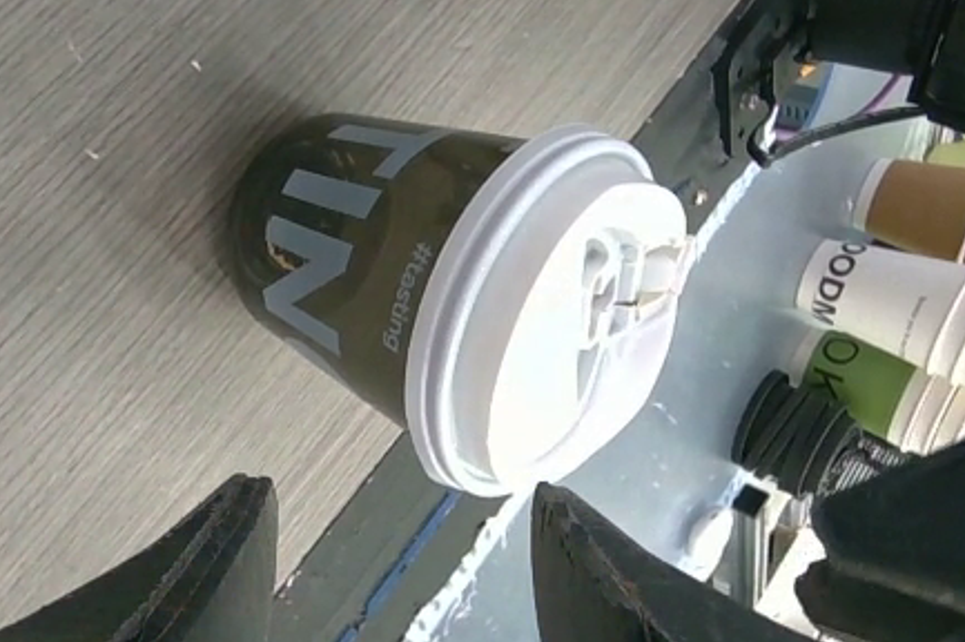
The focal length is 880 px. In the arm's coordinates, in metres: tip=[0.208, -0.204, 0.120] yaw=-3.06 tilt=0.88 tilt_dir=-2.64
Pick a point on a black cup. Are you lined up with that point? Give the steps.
Black cup: pixel (346, 210)
Spot straight below the gripper: (65, 300)
Offset right in the picture ≈ 0.049 m
Offset up in the picture ≈ 0.021 m
Picture right, in the arm's axes = (cos(yaw), sin(yaw)) = (cos(-3.06), sin(-3.06)) = (-0.997, -0.082)
Picture up, in the arm's axes = (-sin(yaw), cos(yaw)) = (0.082, -0.997)
Move = offset right * picture right + offset up * picture up = 0.049 * (-0.997, -0.082) + 0.021 * (0.082, -0.997) = (-0.047, -0.025) m
Goal = tip + move = (0.208, -0.204) + (-0.047, -0.025) = (0.161, -0.229) m
Length of the move = sqrt((-0.047)^2 + (-0.025)^2) = 0.053 m
Lined up (within 0.02 m)? 0.053 >= 0.02, so no
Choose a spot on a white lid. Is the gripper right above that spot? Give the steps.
White lid: pixel (544, 322)
Spot straight below the gripper: (65, 300)
Offset right in the picture ≈ 0.053 m
Offset up in the picture ≈ 0.010 m (as if seen from straight overhead; perspective puts the point's pixel below the landing spot)
Picture right, in the arm's axes = (cos(yaw), sin(yaw)) = (cos(-3.06), sin(-3.06)) = (-0.997, -0.082)
Picture up, in the arm's axes = (-sin(yaw), cos(yaw)) = (0.082, -0.997)
Move = offset right * picture right + offset up * picture up = 0.053 * (-0.997, -0.082) + 0.010 * (0.082, -0.997) = (-0.052, -0.014) m
Goal = tip + move = (0.208, -0.204) + (-0.052, -0.014) = (0.156, -0.218) m
Length of the move = sqrt((-0.052)^2 + (-0.014)^2) = 0.054 m
Lined up (within 0.02 m)? 0.054 >= 0.02, so no
